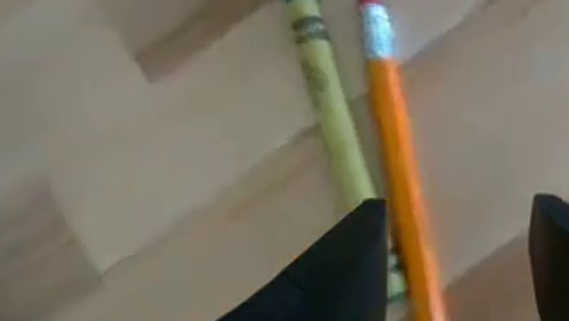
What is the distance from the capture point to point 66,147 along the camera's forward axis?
17.9 cm

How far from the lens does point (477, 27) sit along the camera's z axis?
147mm

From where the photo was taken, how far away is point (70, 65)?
0.182 m

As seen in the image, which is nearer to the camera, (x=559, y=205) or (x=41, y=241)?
(x=559, y=205)

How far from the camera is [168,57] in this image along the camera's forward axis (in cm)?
17.3

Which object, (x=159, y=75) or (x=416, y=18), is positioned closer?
(x=416, y=18)

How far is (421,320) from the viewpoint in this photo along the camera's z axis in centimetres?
14.2

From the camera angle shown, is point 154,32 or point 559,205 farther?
point 154,32

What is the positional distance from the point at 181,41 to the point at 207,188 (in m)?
0.043

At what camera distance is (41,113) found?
183 mm

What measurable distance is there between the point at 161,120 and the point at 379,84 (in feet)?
0.206

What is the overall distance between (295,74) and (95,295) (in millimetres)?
81

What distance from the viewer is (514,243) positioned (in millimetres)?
139

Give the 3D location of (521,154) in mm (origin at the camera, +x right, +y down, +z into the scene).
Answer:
(61, -1, 140)

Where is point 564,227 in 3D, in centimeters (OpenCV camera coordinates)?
(4.2, 1.0, 8.2)

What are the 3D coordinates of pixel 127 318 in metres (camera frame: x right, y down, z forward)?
(-0.040, 0.042, 0.168)

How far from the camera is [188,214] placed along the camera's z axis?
0.544 ft

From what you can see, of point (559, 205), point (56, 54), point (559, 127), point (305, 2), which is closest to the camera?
point (559, 205)

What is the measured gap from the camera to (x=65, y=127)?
180 millimetres

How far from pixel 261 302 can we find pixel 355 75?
0.312ft

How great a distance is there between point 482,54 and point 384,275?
80mm

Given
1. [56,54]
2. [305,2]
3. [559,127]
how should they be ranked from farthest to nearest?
[56,54] → [305,2] → [559,127]
